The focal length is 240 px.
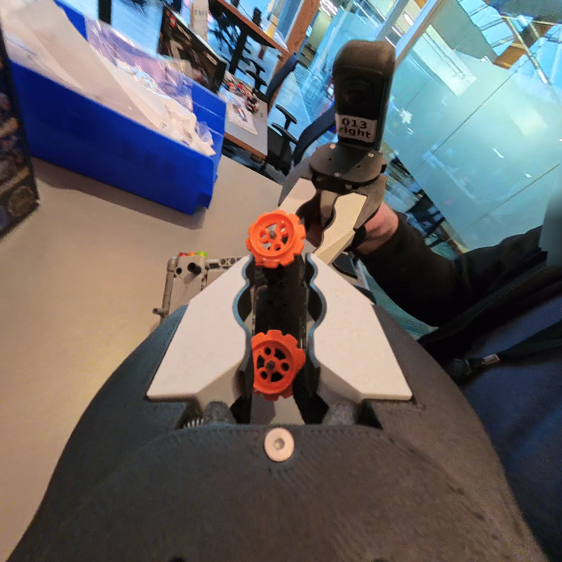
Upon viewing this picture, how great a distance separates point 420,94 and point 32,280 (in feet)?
14.984

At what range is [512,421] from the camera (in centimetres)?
24.6

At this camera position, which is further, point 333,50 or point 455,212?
point 333,50

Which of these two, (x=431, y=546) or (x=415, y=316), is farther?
(x=415, y=316)

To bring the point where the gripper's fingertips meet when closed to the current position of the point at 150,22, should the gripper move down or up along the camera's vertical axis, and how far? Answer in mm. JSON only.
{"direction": "up", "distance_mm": 3720}

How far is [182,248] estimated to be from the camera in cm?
31.4

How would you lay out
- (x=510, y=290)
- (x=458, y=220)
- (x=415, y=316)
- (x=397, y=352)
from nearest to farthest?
(x=397, y=352) < (x=510, y=290) < (x=415, y=316) < (x=458, y=220)

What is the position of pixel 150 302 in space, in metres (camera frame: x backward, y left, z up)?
(-0.252, 0.140, -0.023)

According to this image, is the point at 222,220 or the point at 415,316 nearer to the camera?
the point at 222,220

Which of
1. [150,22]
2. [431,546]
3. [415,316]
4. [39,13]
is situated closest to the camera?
[431,546]

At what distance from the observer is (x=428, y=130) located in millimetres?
3134

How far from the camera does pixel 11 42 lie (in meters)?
0.203

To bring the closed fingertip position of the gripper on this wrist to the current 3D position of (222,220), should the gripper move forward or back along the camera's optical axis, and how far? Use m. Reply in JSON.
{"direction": "forward", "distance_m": 0.239}

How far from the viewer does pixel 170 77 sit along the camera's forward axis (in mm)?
363

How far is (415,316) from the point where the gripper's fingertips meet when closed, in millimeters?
377

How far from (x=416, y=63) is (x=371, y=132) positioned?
15.170ft

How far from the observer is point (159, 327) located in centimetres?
8.3

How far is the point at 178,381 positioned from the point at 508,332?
382 millimetres

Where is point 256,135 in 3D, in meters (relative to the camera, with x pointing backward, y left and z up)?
(-1.584, 0.164, 0.978)

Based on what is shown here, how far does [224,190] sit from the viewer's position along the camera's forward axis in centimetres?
44.2

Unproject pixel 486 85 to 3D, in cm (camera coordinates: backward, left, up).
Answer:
(-265.0, -230.8, 220.3)

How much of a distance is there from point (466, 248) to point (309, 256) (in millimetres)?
3211

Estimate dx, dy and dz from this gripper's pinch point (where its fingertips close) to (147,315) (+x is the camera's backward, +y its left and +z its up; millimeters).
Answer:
(-91, 138, -51)

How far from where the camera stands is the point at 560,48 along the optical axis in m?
2.587

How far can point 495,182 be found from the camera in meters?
2.437

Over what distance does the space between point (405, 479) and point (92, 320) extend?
0.854ft

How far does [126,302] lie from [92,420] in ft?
0.703
